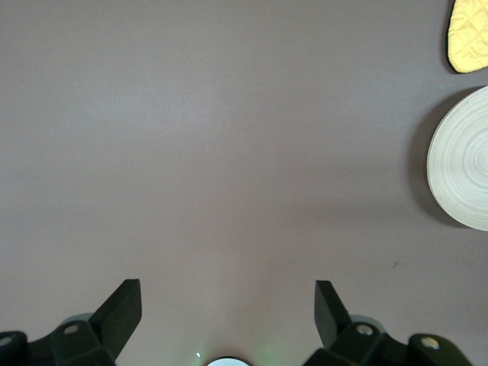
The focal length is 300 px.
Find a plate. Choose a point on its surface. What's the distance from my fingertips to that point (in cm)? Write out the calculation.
Where the fingertips would meet: at (227, 298), depth: about 16.4 cm
Plate: at (458, 150), depth: about 60.0 cm
Ahead = object depth - fingertip depth = 60.0 - 16.4 = 43.6 cm
Right of the fingertips: about 44.5 cm
Down from the fingertips: about -13.5 cm
Distance = sqrt(ahead^2 + right^2 + down^2) = sqrt(43.6^2 + 44.5^2 + (-13.5)^2) = 63.7 cm
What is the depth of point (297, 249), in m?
0.669
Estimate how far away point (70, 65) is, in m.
0.611
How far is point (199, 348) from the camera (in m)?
0.725
